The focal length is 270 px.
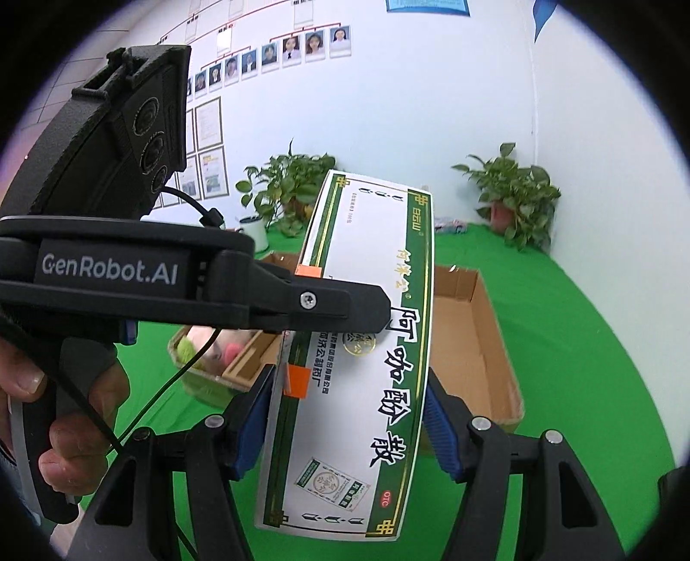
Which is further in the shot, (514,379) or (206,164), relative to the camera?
(206,164)

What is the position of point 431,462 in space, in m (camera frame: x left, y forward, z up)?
(-0.086, 0.221, -0.165)

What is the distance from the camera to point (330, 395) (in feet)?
0.314

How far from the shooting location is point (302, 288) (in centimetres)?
8.0

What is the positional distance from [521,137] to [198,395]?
1.266 metres

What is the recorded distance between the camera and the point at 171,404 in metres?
0.277

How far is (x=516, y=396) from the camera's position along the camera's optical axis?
0.199 metres

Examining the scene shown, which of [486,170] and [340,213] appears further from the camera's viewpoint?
[486,170]

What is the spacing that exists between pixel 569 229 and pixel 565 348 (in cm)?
45.8

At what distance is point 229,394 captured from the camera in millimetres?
243

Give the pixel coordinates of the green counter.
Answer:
(582, 345)

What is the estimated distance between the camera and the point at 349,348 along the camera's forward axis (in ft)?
0.341

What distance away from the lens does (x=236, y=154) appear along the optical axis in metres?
1.136

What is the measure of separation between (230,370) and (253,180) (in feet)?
3.462

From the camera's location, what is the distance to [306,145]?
1033 mm

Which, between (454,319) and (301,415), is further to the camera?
(454,319)

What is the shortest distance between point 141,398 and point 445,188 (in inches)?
45.45

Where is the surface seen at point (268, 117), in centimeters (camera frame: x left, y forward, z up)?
(37.5, 99.8, 86.4)
